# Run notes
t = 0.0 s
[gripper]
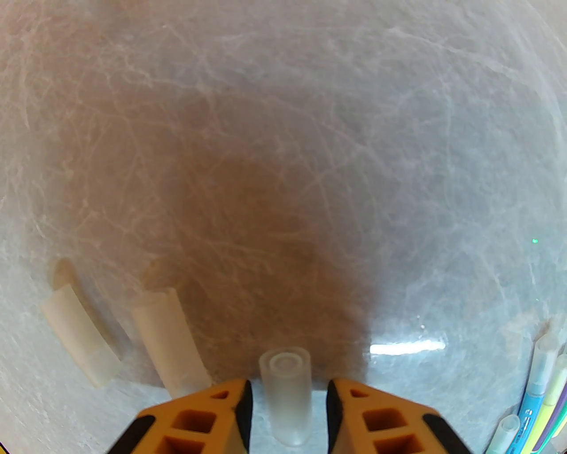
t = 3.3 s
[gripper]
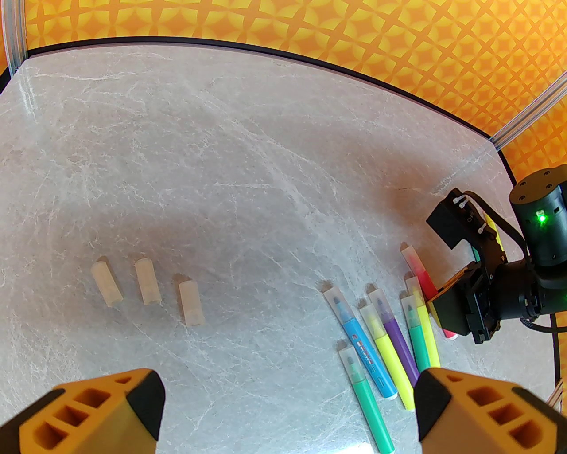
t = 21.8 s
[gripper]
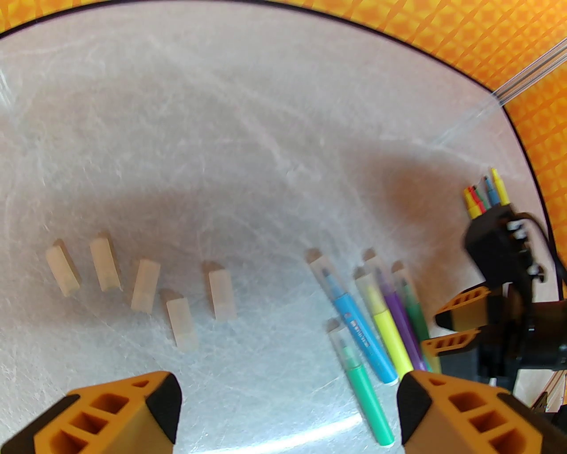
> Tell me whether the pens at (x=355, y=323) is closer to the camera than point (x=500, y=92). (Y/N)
Y
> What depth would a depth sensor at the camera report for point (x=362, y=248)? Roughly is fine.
approx. 0.26 m
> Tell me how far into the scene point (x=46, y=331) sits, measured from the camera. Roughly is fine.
approx. 0.16 m
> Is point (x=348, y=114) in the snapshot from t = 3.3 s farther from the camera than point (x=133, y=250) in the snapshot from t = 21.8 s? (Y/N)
Y
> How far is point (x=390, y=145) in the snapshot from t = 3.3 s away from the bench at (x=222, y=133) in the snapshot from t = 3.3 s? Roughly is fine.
approx. 0.25 m
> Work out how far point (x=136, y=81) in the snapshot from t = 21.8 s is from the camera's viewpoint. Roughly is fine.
approx. 0.23 m
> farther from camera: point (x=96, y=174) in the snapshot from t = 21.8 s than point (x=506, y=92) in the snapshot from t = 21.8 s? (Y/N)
N
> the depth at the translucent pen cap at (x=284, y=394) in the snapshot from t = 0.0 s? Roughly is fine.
approx. 0.08 m
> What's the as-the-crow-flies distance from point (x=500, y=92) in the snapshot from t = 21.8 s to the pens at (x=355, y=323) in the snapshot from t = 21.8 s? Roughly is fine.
approx. 0.79 m
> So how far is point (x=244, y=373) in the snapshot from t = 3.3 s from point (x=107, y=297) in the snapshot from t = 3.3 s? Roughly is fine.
approx. 0.13 m
